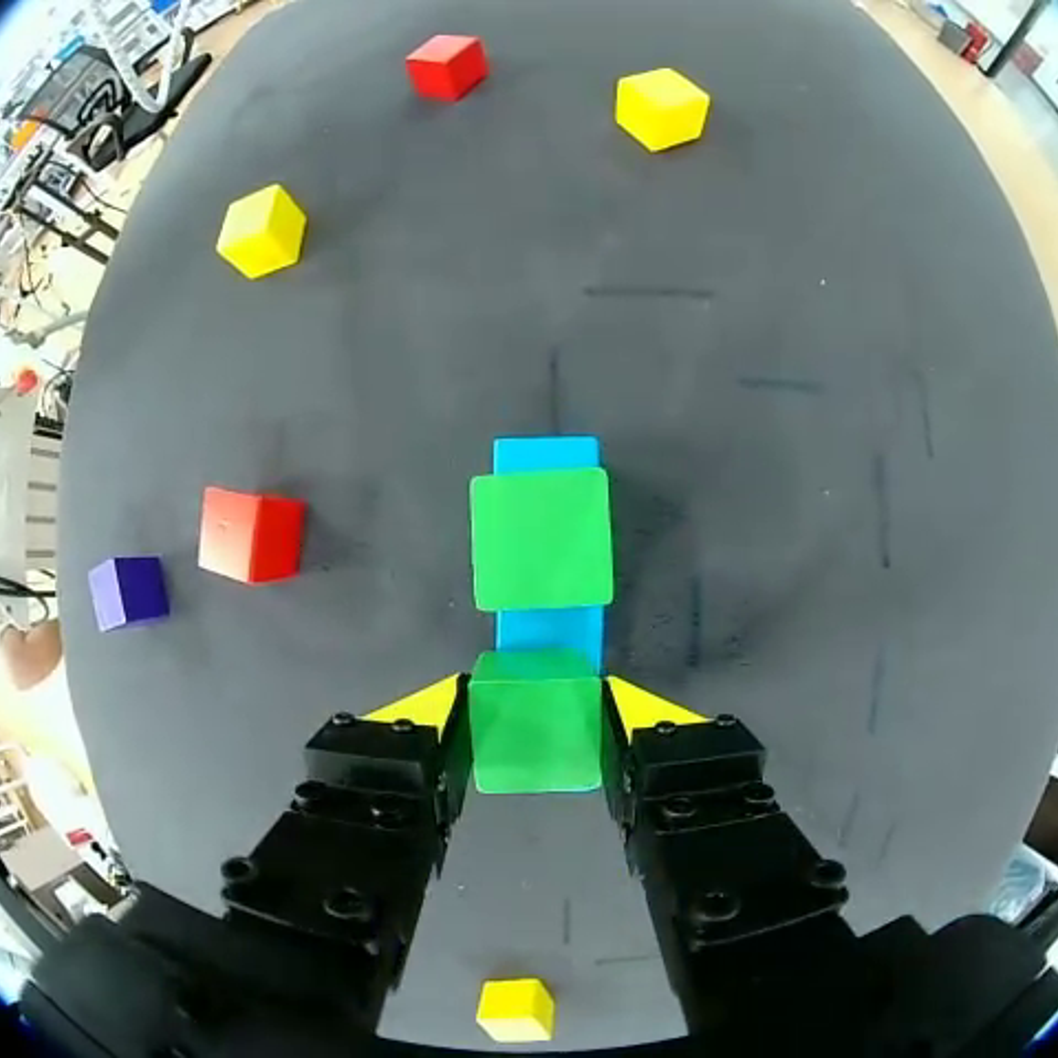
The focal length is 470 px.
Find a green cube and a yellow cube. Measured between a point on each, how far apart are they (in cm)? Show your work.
Green cube: pixel (541, 523), depth ≈ 9.8 cm
Yellow cube: pixel (261, 236), depth ≈ 14.5 cm
Offset in the image plane ≈ 17.3 cm
Depth offset = 14.5 − 9.8 = 4.7 cm
Distance = √(offset in the image plane² + depth offset²) = √(17.3² + 4.7²) = 17.9 cm
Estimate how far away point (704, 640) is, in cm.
15.2
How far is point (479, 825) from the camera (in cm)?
15.3
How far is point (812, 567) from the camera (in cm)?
15.1
